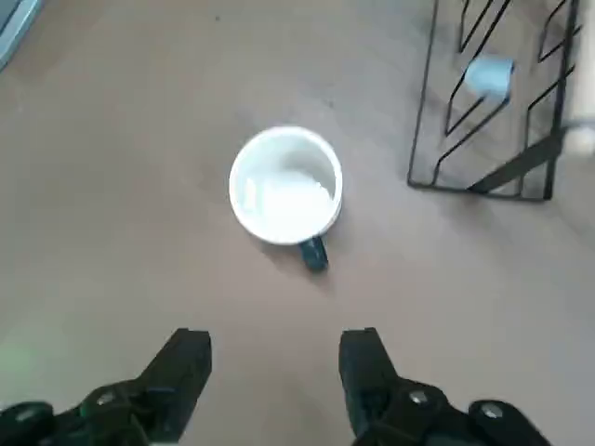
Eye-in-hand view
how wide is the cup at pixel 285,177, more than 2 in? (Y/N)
Y
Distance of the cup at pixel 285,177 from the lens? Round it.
About 38 cm
